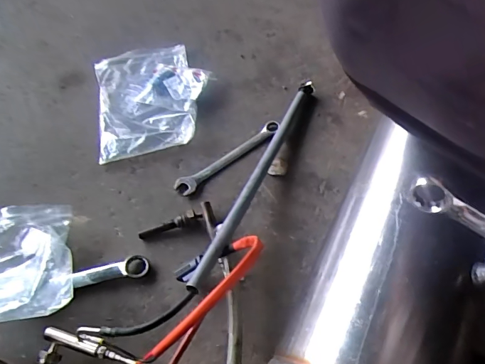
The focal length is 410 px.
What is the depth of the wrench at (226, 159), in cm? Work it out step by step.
Edges: (174, 189), (278, 124)
Physical size across the line of sight ~ 18.8 cm
Size in the image = sqrt((278 - 174)**2 + (189 - 124)**2) = 123 px
Distance = focal length * physical size / size in the image = 410 * 18.8 / 123 = 62.7 cm
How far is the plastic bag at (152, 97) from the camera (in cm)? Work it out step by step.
Edges: (152, 49), (152, 152)
Physical size across the line of sight ~ 17.9 cm
Size in the image = 152 - 49 = 103 px
Distance = focal length * physical size / size in the image = 410 * 17.9 / 103 = 71.3 cm
